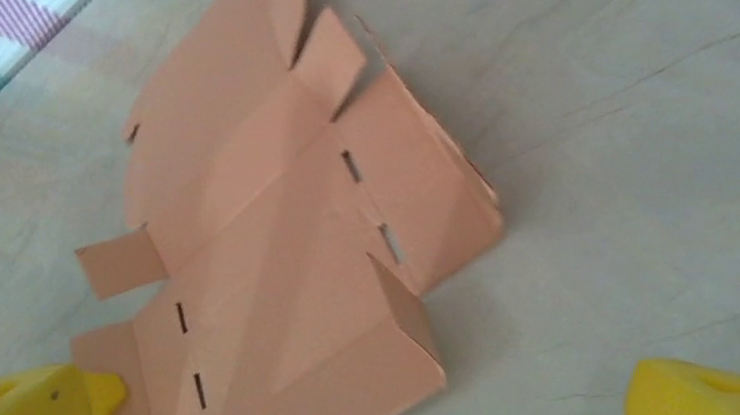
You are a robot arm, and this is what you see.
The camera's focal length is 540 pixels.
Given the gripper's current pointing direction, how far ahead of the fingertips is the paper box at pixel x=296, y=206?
Around 179 millimeters.
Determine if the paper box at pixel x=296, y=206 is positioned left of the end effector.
Yes.
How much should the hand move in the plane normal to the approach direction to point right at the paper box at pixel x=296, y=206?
Left: 29 millimeters, down: 60 millimeters.
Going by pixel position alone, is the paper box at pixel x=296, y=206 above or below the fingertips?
Above.
